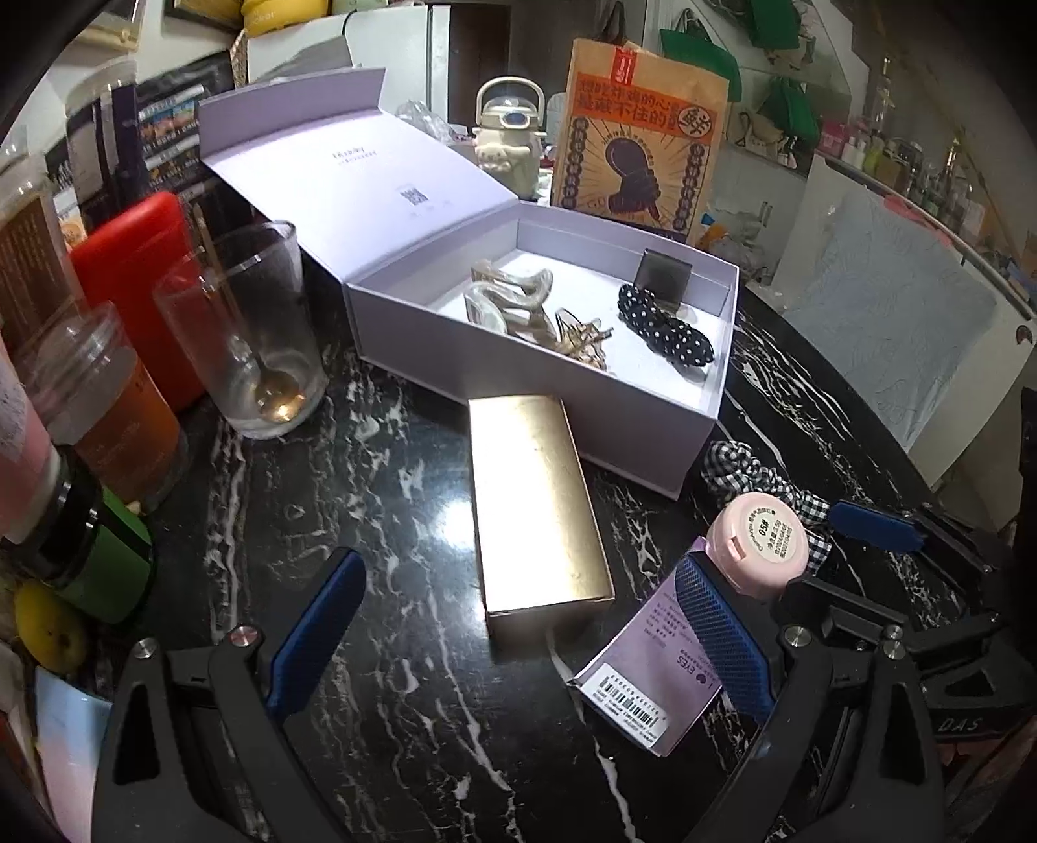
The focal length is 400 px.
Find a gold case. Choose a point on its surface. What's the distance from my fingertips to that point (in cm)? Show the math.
Where the fingertips would meet: pixel (516, 542), depth ≈ 13.1 cm
Gold case: pixel (538, 506), depth ≈ 14.7 cm
Ahead = object depth - fingertip depth = 14.7 - 13.1 = 1.6 cm
Right of the fingertips ≈ 0.8 cm
Down from the fingertips ≈ -1.0 cm
Distance = sqrt(ahead^2 + right^2 + down^2) = sqrt(1.6^2 + 0.8^2 + (-1.0)^2) = 2.0 cm
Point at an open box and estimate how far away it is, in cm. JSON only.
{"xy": [493, 364], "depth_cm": 19.8}
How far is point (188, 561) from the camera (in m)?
0.150
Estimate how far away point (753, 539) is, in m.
0.140
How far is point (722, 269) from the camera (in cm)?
28.9
